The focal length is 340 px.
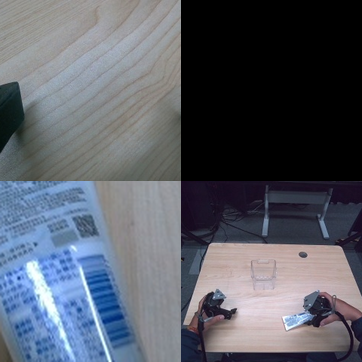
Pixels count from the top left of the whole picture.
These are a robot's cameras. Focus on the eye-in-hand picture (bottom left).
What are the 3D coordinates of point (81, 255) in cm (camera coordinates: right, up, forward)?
(-0.3, 0.5, 11.3)

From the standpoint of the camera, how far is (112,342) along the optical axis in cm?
10.6

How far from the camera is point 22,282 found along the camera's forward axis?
0.359 ft

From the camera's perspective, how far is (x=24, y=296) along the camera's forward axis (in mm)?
108

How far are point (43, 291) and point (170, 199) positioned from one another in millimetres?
75

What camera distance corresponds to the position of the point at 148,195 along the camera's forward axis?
15.0 cm

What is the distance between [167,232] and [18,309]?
75 millimetres

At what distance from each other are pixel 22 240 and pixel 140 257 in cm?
5.4

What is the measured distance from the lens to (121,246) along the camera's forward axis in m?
0.14

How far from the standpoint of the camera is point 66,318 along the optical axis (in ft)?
0.35

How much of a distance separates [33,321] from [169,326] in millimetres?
64

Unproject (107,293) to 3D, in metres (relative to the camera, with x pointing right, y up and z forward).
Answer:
(0.005, -0.007, 0.110)

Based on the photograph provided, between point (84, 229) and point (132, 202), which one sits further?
point (132, 202)

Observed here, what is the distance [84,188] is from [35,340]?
0.190ft

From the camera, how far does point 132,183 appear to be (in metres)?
0.15

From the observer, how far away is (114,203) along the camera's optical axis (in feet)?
0.48

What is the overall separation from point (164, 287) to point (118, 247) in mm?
25

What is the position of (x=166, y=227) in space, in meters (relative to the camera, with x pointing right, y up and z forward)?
(0.031, 0.018, 0.150)

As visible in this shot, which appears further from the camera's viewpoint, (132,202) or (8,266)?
(132,202)

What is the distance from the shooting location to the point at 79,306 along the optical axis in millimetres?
107
